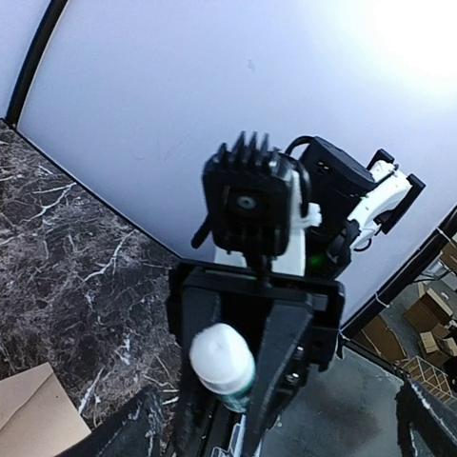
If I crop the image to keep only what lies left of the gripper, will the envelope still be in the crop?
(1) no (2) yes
(2)

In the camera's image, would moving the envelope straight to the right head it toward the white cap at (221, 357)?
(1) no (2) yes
(2)

